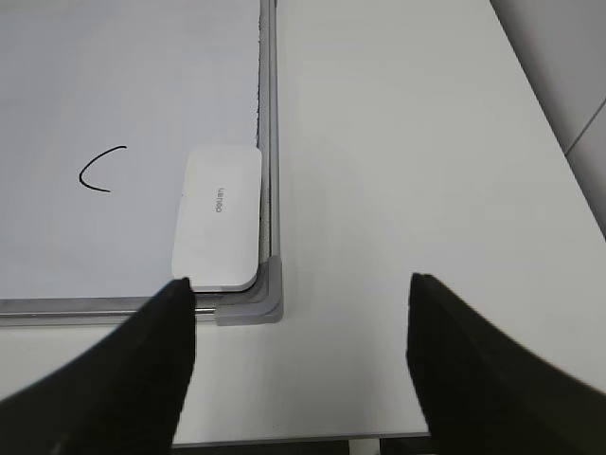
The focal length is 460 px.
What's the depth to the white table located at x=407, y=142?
Somewhere near 18 in.
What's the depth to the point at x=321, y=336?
Somewhere near 13 in.
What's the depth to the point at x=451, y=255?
Somewhere near 15 in.
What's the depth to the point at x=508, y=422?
Somewhere near 3 in.
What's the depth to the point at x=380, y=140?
Somewhere near 18 in.
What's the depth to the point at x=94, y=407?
Somewhere near 3 in.
